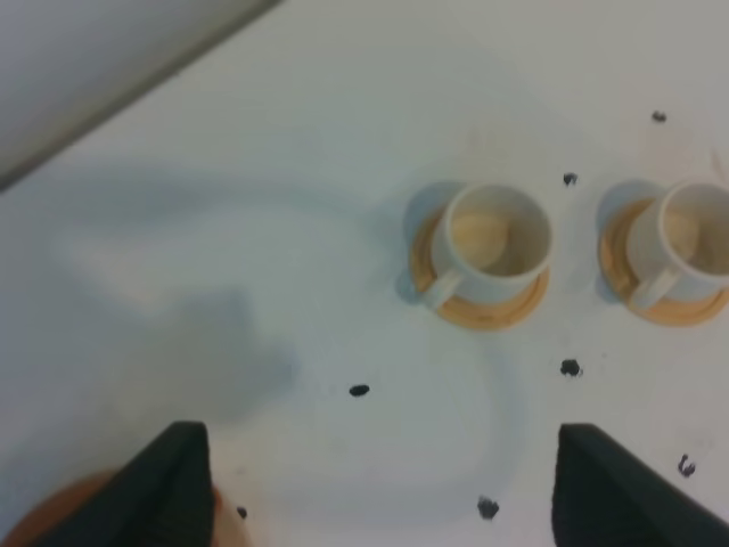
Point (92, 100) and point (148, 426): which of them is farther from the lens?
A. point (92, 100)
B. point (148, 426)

A.

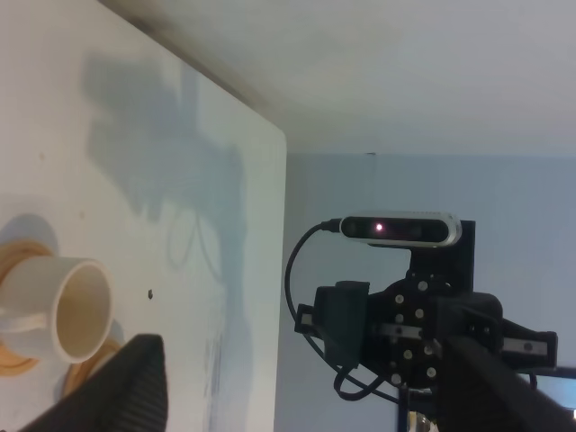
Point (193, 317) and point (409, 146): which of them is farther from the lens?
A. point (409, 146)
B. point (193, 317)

A.

